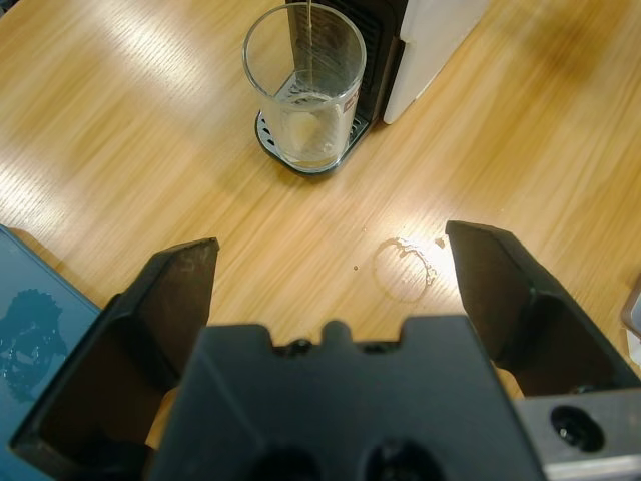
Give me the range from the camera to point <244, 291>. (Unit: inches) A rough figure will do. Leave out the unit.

10

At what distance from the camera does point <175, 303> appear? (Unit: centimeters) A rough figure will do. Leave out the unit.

9

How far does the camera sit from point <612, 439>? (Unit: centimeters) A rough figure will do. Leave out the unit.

4

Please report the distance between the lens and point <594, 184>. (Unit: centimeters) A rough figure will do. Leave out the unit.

29

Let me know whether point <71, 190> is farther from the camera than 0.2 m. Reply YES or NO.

YES

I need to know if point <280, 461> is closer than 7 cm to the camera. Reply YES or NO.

YES

